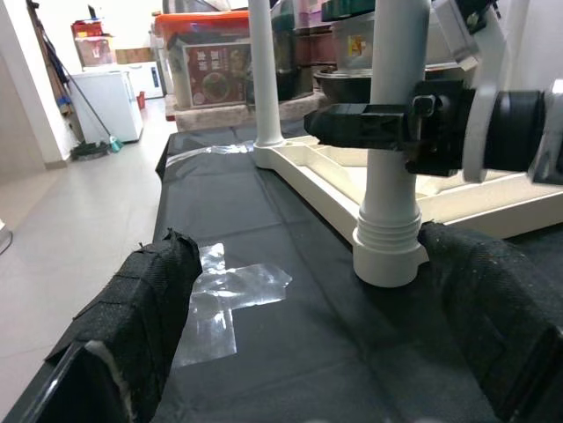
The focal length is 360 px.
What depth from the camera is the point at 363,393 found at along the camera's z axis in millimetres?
212

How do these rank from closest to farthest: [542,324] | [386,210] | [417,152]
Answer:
1. [542,324]
2. [417,152]
3. [386,210]

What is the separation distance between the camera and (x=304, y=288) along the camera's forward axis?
0.31 m

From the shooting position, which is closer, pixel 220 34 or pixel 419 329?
pixel 419 329

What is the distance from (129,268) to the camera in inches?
3.06

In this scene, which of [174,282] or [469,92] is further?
[469,92]

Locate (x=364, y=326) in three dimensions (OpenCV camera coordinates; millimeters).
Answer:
(62, 85, 261)

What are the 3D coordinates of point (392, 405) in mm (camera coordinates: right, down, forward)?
(65, 112, 204)

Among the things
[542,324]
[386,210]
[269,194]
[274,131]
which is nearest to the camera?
[542,324]

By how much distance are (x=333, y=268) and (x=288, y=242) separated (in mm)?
67

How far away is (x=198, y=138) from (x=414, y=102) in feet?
2.22

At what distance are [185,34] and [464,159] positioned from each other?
43.92 inches

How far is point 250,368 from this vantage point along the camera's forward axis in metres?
0.23

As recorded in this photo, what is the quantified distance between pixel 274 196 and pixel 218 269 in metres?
0.17

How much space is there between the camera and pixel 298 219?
1.383 ft

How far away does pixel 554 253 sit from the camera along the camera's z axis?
1.045ft

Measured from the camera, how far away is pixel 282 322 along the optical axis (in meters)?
0.27

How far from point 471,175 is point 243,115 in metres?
1.06

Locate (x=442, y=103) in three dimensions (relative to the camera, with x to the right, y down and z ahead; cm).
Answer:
(8.7, -5.7, 19.0)

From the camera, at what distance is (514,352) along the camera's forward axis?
6.6 cm

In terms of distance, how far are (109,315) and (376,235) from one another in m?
0.24

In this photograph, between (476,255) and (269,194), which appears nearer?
(476,255)

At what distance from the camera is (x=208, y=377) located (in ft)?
0.76
